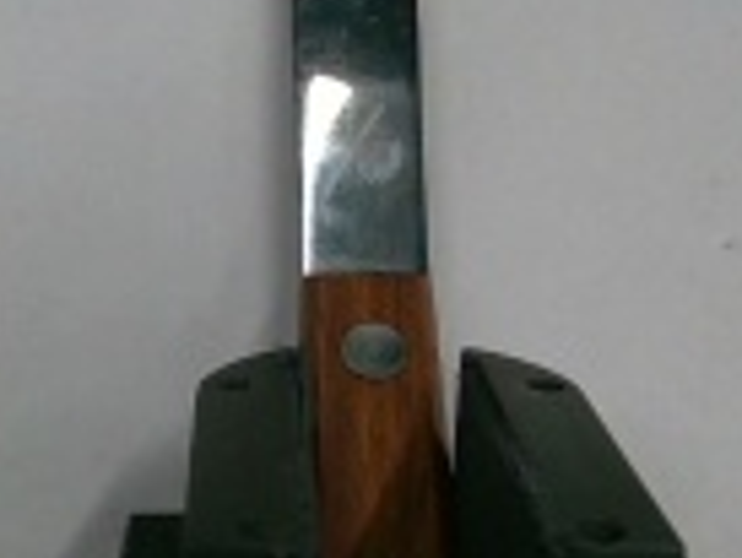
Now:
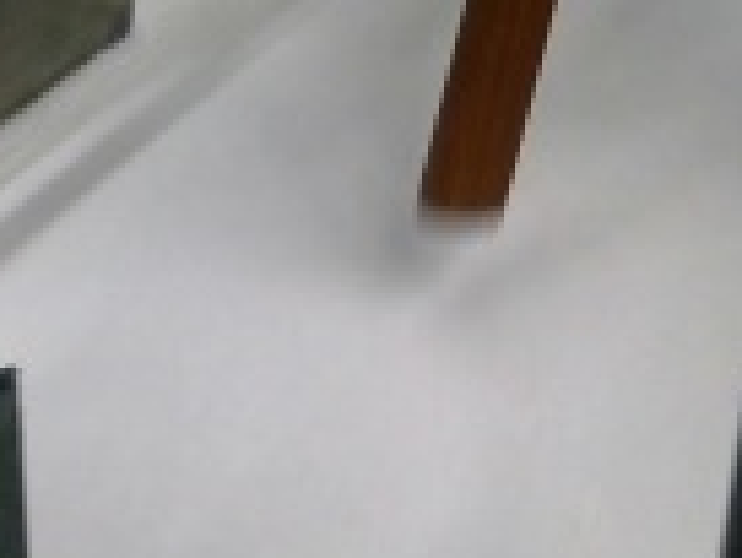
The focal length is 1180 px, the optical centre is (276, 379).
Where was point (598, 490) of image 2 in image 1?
out of view
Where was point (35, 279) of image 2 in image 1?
out of view
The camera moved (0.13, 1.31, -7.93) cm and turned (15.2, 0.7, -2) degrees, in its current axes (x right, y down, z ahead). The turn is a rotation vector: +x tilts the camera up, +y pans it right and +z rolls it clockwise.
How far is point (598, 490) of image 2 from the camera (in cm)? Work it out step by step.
Same point in image 1: out of view, so can't triangulate
Estimated depth ≈ 20.2 cm
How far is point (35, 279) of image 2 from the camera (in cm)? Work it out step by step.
Same point in image 1: out of view, so can't triangulate
Estimated depth ≈ 23.0 cm
